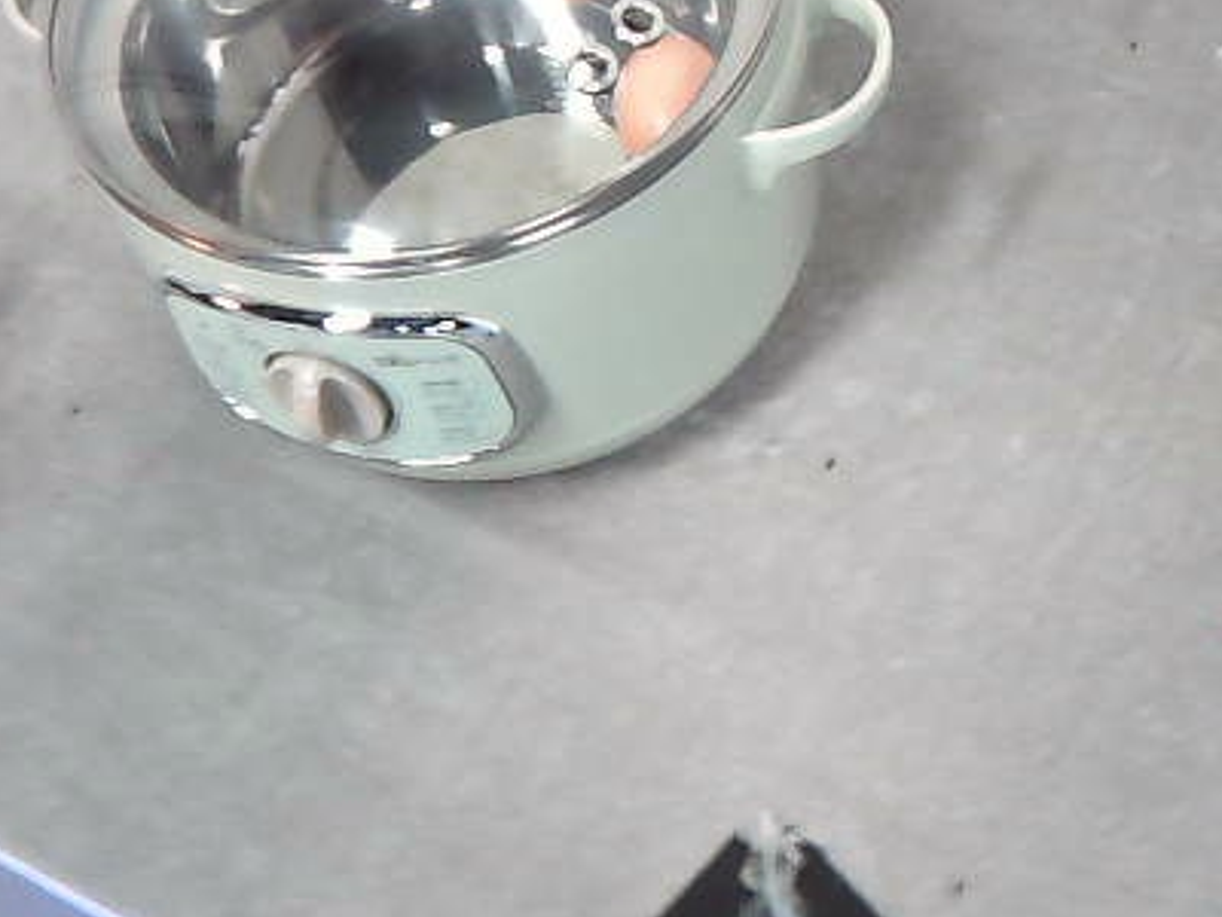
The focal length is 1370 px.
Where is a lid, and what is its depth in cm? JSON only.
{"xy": [438, 53], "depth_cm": 53.3}
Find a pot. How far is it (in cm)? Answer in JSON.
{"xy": [475, 301], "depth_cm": 40.4}
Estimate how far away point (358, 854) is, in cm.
45.9
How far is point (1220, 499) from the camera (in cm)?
49.1
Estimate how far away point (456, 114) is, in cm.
55.2
